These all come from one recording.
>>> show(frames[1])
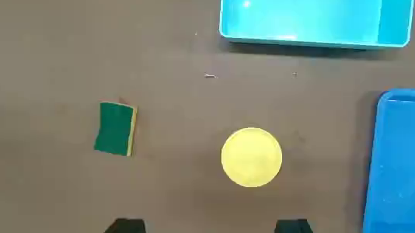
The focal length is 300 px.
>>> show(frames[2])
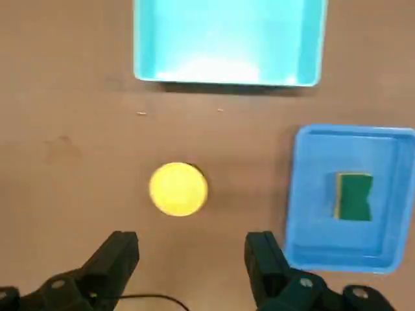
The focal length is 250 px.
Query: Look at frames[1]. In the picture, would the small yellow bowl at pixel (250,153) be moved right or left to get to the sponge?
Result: Left.
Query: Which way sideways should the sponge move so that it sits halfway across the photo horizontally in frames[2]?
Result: Left.
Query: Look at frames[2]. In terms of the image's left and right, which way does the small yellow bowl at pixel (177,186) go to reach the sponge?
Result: Right.
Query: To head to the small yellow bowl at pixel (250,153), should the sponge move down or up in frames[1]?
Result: Down.
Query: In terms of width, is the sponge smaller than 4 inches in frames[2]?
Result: Yes.
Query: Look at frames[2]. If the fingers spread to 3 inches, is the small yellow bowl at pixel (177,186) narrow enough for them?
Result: No.
